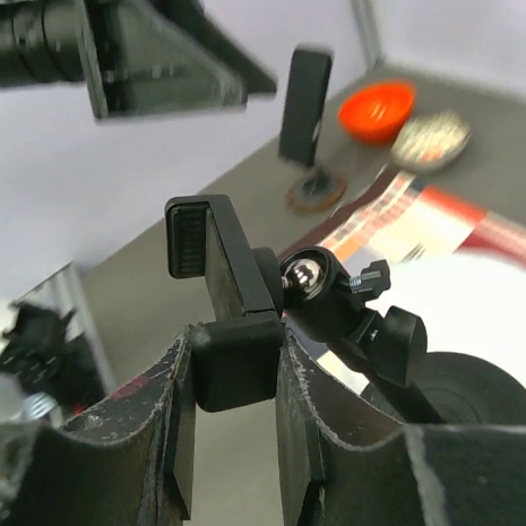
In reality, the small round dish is 100mm wide.
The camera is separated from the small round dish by 609mm.
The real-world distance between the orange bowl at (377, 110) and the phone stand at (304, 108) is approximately 172mm.
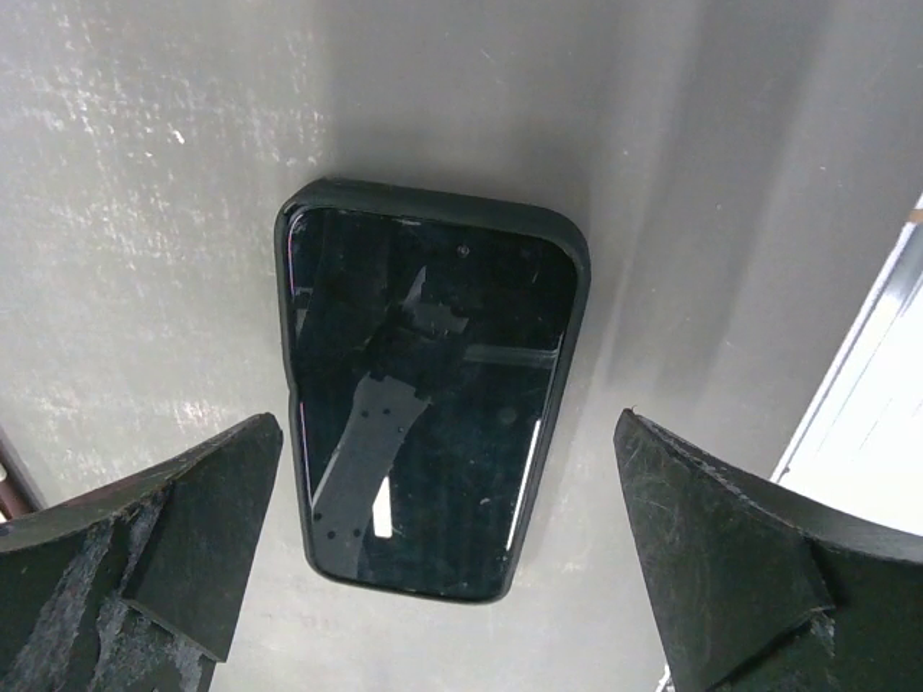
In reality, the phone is 75mm wide.
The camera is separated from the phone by 162mm.
